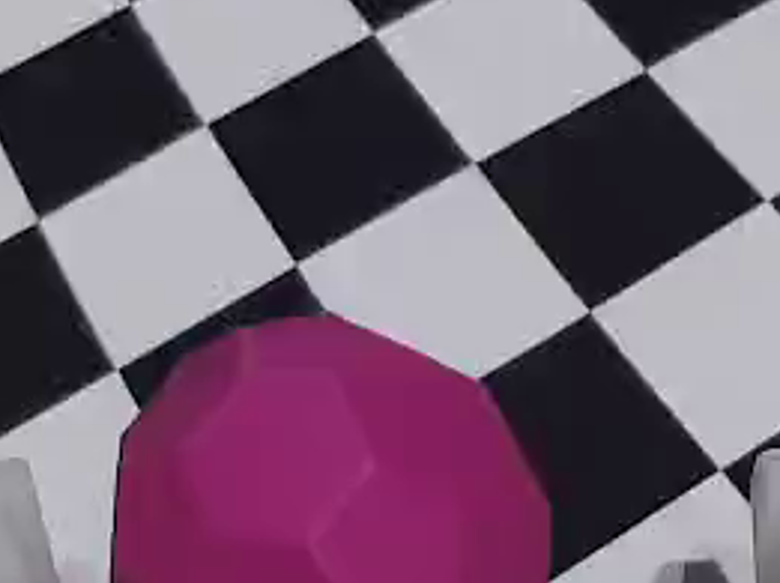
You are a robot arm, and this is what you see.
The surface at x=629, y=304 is 0 centimeters above the work surface.
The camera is 13 centimeters above the work surface.
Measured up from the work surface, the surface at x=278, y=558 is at 3 centimeters.
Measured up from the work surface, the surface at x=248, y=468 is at 3 centimeters.
